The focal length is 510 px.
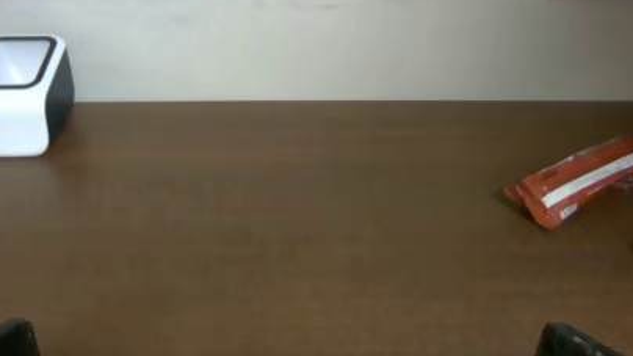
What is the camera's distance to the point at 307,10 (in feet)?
1.866

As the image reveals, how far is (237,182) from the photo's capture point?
46.2 centimetres

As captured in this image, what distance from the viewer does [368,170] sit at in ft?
1.610

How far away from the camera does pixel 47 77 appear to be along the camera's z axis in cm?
48.5

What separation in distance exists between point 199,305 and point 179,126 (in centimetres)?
27.6

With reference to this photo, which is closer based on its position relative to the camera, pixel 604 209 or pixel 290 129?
pixel 604 209

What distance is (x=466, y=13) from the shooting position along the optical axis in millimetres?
581

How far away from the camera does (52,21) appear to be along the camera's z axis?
21.78 inches

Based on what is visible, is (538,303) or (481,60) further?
(481,60)

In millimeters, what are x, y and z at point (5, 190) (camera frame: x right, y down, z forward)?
(-277, 11, 434)

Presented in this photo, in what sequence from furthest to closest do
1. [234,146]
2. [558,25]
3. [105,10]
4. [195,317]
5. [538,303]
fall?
[558,25] → [105,10] → [234,146] → [538,303] → [195,317]

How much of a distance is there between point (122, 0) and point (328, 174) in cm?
30.8

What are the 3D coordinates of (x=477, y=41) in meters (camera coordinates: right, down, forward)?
(0.186, -0.160, 0.600)

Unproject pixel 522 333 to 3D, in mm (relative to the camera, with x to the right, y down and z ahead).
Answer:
(127, 96, 326)

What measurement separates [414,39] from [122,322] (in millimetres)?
443

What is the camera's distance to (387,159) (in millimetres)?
510

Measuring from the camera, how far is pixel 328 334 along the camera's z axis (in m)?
0.317

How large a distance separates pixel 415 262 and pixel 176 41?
0.379 meters

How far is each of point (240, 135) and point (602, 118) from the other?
1.385 ft

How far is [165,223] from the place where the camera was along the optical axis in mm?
404

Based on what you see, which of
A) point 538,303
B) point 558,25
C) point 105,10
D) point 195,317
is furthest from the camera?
point 558,25

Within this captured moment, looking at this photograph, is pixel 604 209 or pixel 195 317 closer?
pixel 195 317

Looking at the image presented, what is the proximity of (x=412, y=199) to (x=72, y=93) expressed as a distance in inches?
15.75
